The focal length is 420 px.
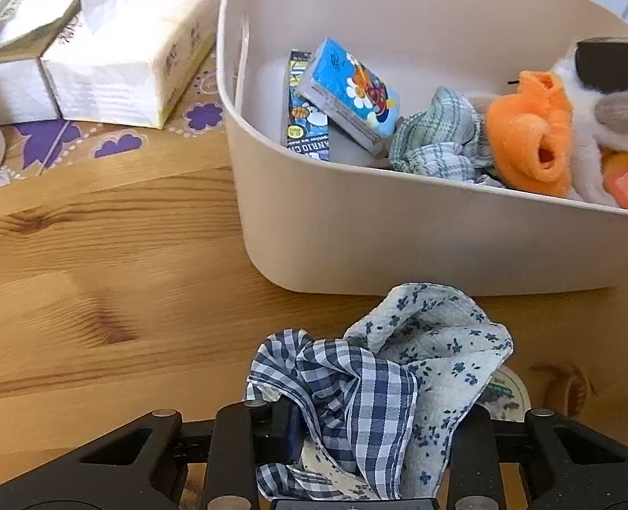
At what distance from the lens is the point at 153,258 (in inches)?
8.93

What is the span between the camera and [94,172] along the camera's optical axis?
0.247 m

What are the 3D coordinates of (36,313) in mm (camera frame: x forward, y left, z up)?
(201, 164, -29)

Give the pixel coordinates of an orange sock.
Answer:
[529, 134]

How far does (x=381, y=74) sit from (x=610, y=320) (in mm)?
259

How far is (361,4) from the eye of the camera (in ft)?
0.817

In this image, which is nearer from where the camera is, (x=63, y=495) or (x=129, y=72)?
(x=63, y=495)

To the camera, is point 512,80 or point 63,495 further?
point 512,80

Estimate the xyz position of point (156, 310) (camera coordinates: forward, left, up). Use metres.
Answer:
(0.214, 0.087, -0.028)

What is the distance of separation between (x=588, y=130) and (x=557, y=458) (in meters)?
0.204

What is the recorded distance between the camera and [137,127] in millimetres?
270

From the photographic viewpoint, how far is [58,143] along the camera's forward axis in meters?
0.255

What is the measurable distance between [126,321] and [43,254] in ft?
0.251

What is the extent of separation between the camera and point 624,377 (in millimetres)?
240

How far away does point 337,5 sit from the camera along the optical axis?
250 mm

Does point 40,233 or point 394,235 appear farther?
point 40,233

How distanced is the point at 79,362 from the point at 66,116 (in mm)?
186

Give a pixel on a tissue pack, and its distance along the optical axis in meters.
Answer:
[349, 90], 0.249 meters

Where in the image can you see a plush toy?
[607,124]

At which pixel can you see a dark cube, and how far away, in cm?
(617, 62), 17.5 cm

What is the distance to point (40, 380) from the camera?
0.184 m

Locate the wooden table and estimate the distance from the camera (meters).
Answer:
[74,298], 0.208 meters

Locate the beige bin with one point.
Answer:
(411, 237)
